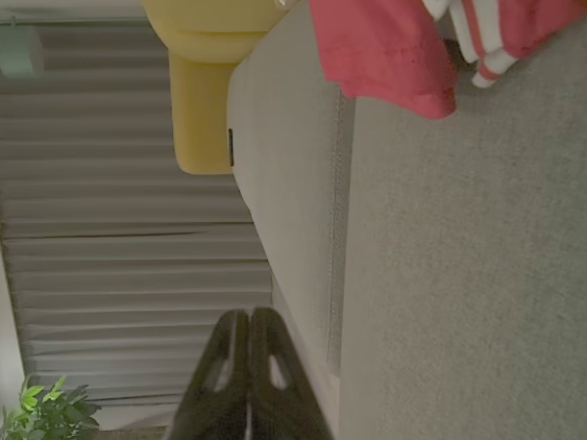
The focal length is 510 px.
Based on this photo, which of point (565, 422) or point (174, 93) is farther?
point (174, 93)

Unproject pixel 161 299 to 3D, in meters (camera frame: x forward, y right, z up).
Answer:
(4.021, -1.067, -0.639)

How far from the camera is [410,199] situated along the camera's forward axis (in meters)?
0.28

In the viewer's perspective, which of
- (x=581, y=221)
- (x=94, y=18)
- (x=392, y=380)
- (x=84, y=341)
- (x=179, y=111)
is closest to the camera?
(x=581, y=221)

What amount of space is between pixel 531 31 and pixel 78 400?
3.80 meters

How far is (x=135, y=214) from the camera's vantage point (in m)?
3.87

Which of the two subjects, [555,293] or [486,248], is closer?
[555,293]

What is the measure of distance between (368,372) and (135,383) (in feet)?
13.82

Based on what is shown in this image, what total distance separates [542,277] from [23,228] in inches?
164.07

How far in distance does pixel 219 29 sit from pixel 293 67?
792mm

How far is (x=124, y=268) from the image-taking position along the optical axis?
12.879 ft

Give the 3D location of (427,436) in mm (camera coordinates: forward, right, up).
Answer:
(251, 67, -108)

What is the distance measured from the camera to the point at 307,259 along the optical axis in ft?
2.41

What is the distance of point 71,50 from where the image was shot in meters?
3.58

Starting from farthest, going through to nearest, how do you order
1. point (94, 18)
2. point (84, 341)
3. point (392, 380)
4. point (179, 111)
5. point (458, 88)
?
point (84, 341), point (94, 18), point (179, 111), point (392, 380), point (458, 88)

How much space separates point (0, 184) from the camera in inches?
144.62

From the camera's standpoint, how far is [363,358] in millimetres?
357

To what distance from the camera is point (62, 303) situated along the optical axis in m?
3.89

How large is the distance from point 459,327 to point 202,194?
3791 millimetres

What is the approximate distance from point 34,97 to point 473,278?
3985mm

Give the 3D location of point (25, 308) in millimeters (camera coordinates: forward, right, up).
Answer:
(3853, -2130, -690)

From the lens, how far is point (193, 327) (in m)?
4.11

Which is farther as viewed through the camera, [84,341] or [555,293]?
[84,341]
